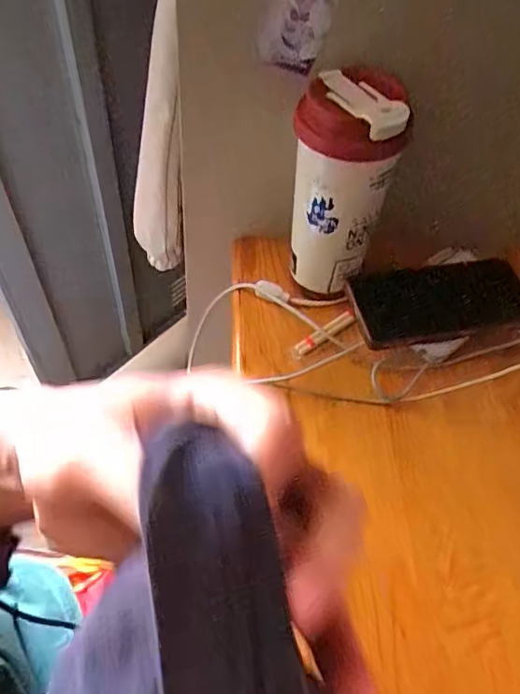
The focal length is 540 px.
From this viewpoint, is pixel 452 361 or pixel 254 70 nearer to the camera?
pixel 254 70

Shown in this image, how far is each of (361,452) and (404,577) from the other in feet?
0.32

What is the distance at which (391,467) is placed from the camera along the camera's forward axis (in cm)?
43.1

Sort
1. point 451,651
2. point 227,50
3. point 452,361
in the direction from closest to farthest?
1. point 451,651
2. point 227,50
3. point 452,361

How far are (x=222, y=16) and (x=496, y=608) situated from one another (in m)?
0.43

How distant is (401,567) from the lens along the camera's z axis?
38.5cm

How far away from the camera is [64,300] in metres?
0.90

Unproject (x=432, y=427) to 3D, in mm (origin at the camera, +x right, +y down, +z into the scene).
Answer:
(145, 68, 452)

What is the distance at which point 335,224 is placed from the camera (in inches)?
17.84

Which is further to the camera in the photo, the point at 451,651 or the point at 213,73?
the point at 213,73

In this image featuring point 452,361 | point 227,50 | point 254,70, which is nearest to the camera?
point 227,50

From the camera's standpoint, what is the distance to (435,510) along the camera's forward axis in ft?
1.36

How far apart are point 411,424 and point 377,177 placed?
0.664 ft

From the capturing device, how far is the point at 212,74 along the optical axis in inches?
17.51

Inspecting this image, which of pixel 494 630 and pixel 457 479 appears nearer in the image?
pixel 494 630

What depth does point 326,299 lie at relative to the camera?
530mm

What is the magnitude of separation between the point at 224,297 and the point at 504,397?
10.94 inches

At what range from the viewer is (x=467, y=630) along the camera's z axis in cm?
36.7

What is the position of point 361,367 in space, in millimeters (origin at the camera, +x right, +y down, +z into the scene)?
(88, 18, 470)

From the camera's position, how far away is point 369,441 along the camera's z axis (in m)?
0.44

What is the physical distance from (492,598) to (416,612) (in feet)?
0.19

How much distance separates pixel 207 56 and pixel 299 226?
6.06 inches

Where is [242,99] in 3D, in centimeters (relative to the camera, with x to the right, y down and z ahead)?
(-1.6, -23.3, 50.8)
